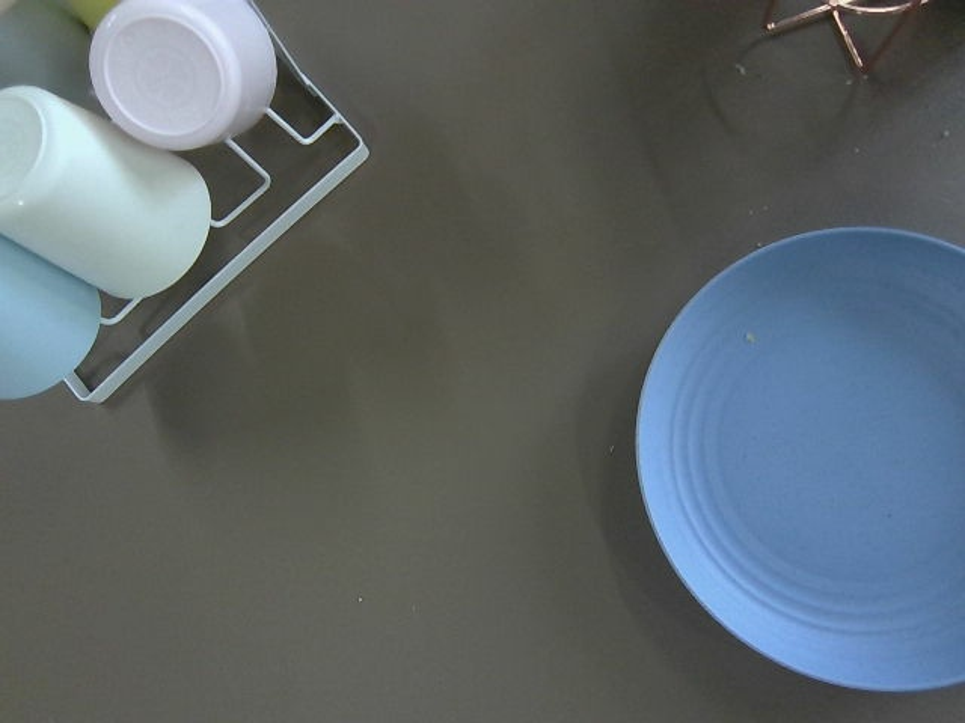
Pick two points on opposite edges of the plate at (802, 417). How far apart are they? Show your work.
Real size: about 21.6 cm
Opposite edges: (800, 235), (800, 671)
Apparent size = 671 - 235 = 436 px
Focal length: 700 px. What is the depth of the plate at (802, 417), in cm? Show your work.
Distance = focal length * real size / apparent size = 700 * 21.6 / 436 = 34.7 cm
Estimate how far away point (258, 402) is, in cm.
41.6
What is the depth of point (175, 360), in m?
0.427
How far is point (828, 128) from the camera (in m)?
0.399
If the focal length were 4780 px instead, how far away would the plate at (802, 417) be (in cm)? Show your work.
Distance = focal length * real size / apparent size = 4780 * 21.6 / 436 = 236.8 cm
